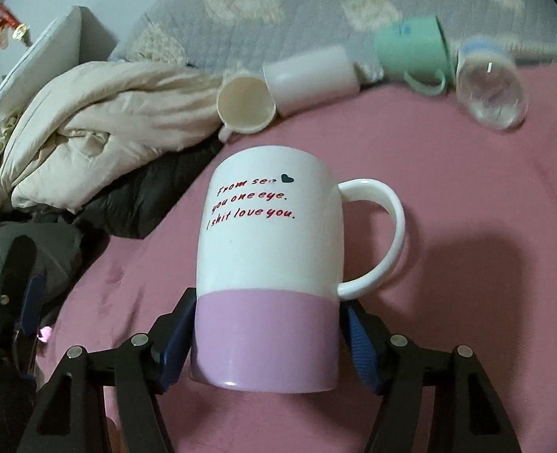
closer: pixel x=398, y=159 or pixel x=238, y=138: pixel x=398, y=159
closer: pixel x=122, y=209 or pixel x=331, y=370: pixel x=331, y=370
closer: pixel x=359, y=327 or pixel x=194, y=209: pixel x=359, y=327
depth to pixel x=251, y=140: 31.5 cm
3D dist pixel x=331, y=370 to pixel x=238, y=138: 32.8 cm
